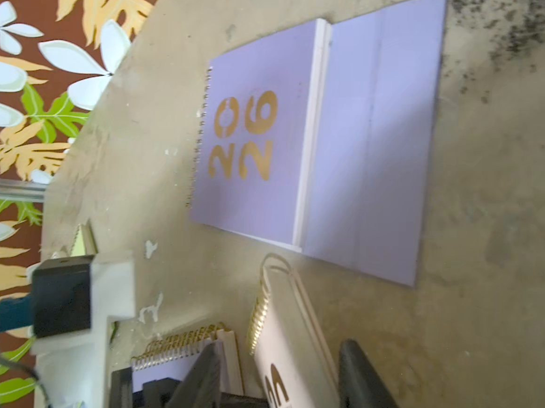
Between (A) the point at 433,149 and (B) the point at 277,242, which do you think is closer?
(A) the point at 433,149

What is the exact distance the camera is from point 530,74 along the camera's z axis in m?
0.138

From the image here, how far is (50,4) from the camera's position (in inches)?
18.02

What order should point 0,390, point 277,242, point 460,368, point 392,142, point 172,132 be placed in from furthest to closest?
1. point 0,390
2. point 172,132
3. point 277,242
4. point 392,142
5. point 460,368

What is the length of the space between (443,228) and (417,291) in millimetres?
34

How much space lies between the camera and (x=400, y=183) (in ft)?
0.574

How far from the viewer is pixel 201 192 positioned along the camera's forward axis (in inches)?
11.59

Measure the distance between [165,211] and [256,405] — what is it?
0.223 meters

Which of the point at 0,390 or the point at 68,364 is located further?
the point at 0,390

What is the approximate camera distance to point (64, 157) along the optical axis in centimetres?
79.8

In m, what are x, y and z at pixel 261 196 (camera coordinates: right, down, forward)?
(-0.009, -0.006, 0.240)

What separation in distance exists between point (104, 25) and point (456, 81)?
55.6 cm

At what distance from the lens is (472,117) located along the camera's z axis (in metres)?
0.154

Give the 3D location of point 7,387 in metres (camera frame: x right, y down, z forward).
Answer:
(-0.576, 0.370, 0.718)

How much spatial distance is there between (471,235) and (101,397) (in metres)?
0.197

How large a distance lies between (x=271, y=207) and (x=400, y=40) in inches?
5.13

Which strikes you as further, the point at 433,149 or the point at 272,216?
the point at 272,216

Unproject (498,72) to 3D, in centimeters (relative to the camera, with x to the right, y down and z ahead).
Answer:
(10.9, -5.9, 14.7)

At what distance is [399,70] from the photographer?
17.8cm

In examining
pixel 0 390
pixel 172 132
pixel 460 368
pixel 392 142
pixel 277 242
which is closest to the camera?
pixel 460 368

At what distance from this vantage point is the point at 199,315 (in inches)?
12.08

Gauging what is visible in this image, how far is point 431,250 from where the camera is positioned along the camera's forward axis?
0.543ft

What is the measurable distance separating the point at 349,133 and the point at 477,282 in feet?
0.336
